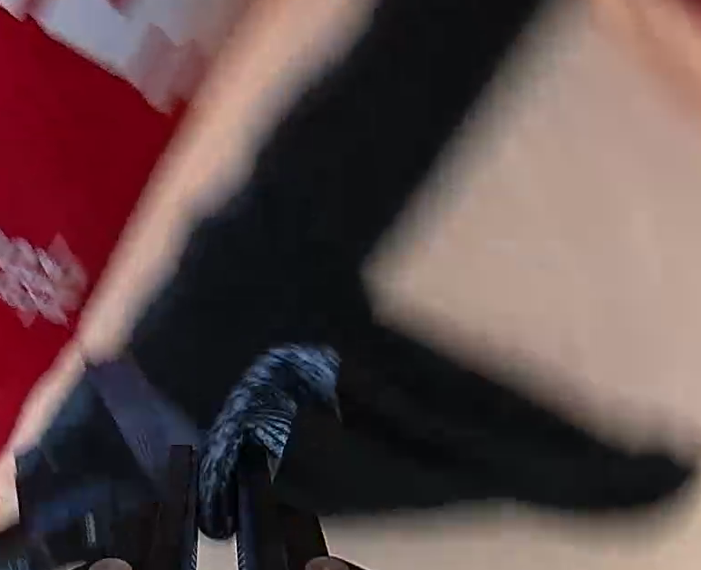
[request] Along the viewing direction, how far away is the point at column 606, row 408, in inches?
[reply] ~7.4 in
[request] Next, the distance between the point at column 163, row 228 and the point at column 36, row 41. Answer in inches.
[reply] ~7.7 in
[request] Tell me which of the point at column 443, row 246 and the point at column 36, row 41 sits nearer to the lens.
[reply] the point at column 443, row 246
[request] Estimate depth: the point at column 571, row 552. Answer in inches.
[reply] ~7.4 in
